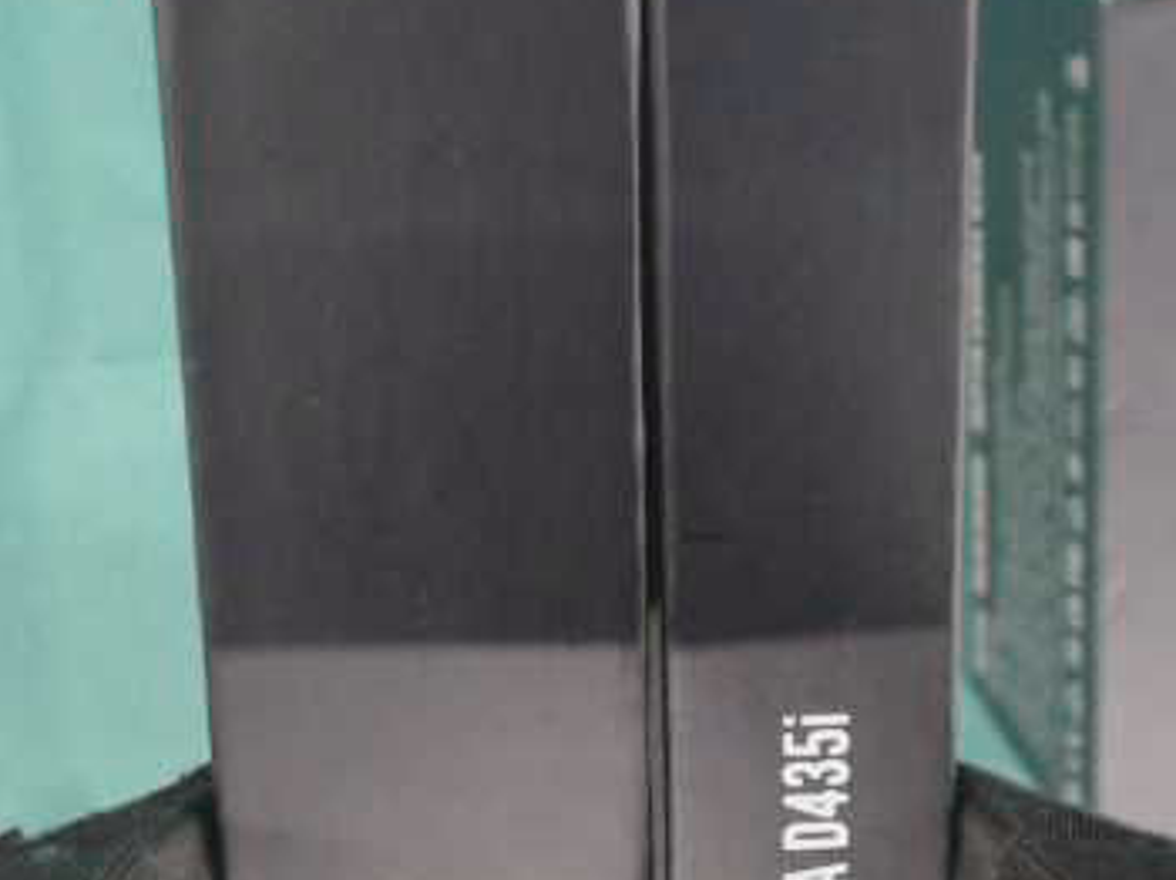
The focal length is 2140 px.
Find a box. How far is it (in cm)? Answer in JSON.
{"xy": [808, 78], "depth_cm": 13.8}
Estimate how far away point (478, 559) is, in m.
0.147
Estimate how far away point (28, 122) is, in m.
0.389
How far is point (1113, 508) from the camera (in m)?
0.345
